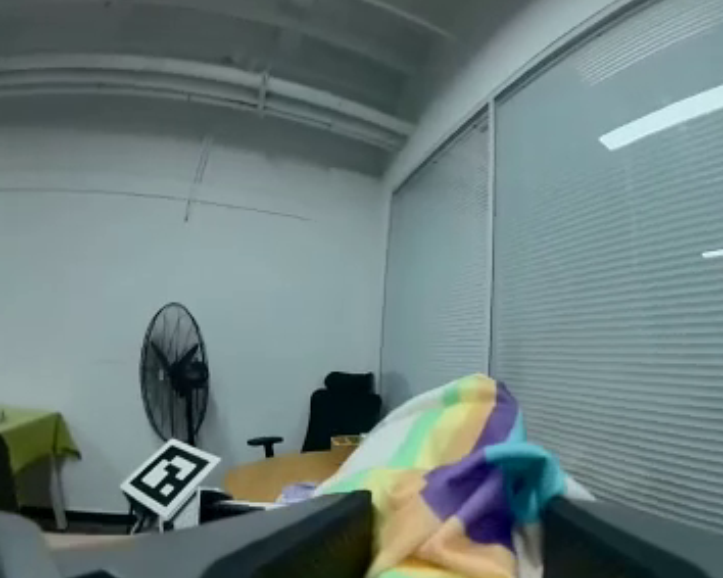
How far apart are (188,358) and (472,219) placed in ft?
4.89

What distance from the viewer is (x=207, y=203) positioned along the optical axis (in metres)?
2.03

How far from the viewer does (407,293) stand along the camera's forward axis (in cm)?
176.7

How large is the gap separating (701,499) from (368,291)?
204.5 centimetres

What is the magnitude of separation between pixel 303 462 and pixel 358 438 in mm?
262

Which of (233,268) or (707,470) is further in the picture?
(233,268)

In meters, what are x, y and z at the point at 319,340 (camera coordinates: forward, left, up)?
(2.063, 0.279, -0.329)

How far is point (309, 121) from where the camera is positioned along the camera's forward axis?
196.9 cm

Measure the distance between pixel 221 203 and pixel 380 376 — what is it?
153.7 cm

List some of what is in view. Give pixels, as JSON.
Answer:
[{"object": "garment", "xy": [450, 480]}]

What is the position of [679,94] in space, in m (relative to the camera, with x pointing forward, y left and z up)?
(0.455, -0.727, 0.544)

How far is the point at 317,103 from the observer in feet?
6.08

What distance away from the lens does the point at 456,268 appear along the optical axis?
4.324 ft

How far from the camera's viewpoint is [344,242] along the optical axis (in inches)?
86.92

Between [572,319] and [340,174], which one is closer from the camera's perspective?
[572,319]

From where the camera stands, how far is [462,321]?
3.983 ft

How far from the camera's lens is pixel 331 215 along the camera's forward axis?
222.2 cm

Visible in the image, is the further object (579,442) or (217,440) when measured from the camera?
(217,440)
